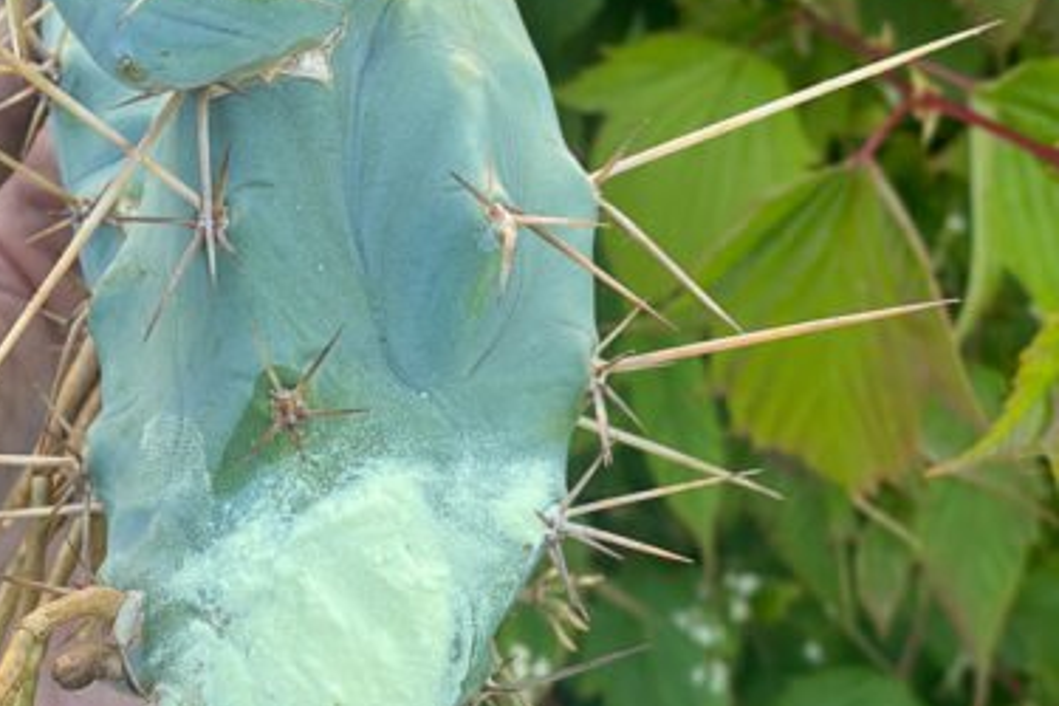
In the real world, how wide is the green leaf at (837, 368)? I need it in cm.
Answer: I'd say 6.1 centimetres.
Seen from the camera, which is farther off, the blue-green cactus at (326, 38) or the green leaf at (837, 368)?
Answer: It would be the green leaf.
